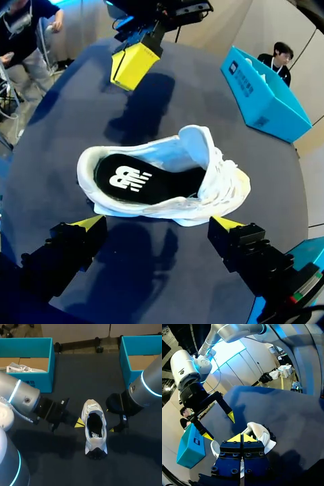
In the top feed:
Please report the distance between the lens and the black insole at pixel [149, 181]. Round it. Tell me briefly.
The estimated depth of the black insole at pixel [149, 181] from the camera is 20 cm.

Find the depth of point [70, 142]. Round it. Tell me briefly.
The z-distance from the camera to point [70, 142] is 26 cm.

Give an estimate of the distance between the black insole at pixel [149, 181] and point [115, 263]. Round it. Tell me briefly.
The distance from the black insole at pixel [149, 181] to point [115, 263] is 16 cm.

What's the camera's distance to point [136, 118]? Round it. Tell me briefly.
The distance between the lens and point [136, 118] is 31 cm.

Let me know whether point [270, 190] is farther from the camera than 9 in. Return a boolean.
true

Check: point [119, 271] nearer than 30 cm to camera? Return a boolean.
true

